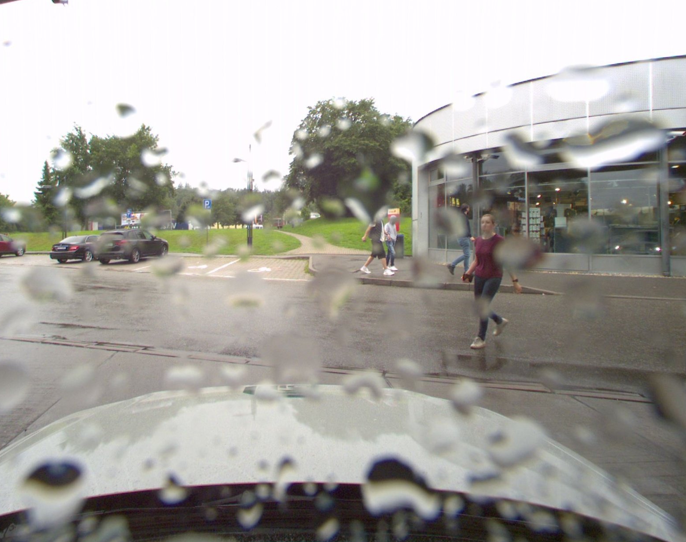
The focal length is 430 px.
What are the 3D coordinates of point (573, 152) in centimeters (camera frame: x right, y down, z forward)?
(708, -375, 1456)

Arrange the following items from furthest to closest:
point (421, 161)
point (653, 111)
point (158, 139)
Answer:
point (158, 139)
point (421, 161)
point (653, 111)

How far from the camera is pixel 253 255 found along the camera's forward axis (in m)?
22.1

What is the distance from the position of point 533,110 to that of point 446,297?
6944 mm

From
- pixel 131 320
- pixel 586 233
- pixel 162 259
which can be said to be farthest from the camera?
pixel 162 259

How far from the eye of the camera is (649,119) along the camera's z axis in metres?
11.8

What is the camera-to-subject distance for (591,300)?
9.48 m

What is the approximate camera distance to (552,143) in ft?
42.9

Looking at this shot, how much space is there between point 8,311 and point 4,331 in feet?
5.86

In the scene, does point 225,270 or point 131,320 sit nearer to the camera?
point 131,320

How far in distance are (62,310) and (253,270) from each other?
794 centimetres

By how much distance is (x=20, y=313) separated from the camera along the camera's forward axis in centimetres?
709

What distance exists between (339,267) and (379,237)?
8.33 feet

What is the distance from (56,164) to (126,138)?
9.18 meters

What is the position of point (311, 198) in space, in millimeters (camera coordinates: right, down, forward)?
(-3904, -8169, 48867)

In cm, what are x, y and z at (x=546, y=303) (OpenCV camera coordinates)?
(373, 56, 899)

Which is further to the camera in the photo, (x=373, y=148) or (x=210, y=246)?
(x=373, y=148)

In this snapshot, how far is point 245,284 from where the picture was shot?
37.5ft

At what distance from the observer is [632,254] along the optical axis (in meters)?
12.6

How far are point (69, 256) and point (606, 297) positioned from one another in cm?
2116

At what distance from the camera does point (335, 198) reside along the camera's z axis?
1748 inches

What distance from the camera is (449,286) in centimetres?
1062

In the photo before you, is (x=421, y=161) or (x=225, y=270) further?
(x=421, y=161)
